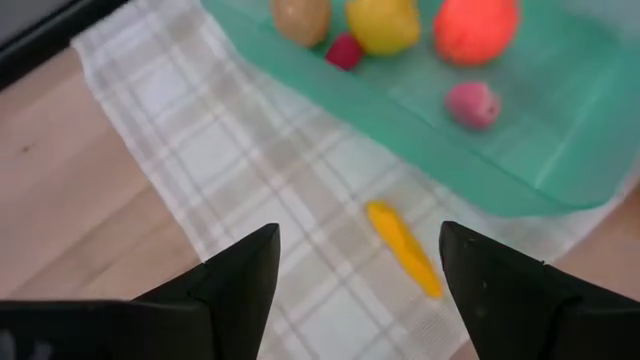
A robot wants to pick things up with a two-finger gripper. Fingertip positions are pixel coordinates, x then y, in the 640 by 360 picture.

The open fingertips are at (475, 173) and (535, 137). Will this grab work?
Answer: No

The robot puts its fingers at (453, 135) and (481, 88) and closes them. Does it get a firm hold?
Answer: Yes

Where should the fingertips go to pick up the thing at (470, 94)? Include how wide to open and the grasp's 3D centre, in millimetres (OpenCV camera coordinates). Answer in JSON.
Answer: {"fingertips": [[443, 129], [502, 98]], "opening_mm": 47, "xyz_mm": [98, -45, 210]}

